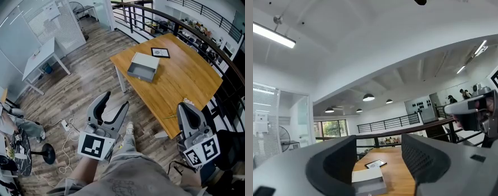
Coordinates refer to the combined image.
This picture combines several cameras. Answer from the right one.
please estimate depth for the spot at pixel x=308, y=43
Roughly is fine. Reply in plain English.
Answer:
Somewhere near 177 centimetres.
What is the distance between the camera and the spot at pixel x=427, y=128? Roughly is fine. Reply in plain English.
Answer:
Roughly 110 centimetres.
Which sits further from the lens, the spot at pixel x=355, y=22 or the spot at pixel x=426, y=32? Reply in plain English.
Answer:
The spot at pixel x=355, y=22 is further.
